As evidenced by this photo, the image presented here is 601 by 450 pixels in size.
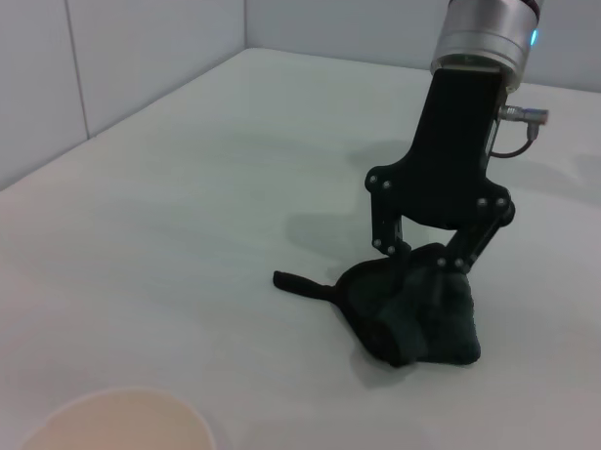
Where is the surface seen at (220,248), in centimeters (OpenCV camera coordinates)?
(-6.2, 1.8, 45.9)

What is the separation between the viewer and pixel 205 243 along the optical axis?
46.3 centimetres

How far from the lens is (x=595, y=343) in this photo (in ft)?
1.282

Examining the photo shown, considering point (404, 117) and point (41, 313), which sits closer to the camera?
point (41, 313)

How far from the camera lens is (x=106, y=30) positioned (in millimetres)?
601

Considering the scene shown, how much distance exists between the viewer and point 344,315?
1.303 ft

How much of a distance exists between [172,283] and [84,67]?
28.1 centimetres

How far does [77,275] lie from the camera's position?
1.385 feet

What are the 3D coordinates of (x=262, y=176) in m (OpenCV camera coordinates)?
(-0.036, -0.046, 0.562)

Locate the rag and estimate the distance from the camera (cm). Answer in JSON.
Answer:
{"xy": [412, 321], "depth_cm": 36.2}

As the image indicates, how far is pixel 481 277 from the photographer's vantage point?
444mm

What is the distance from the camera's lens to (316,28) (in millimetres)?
868

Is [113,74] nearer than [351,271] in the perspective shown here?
No

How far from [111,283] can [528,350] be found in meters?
0.280

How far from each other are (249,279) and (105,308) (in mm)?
100

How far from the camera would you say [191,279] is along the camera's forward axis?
0.424 metres

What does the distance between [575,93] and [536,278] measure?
0.454 metres

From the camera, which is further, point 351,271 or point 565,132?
point 565,132
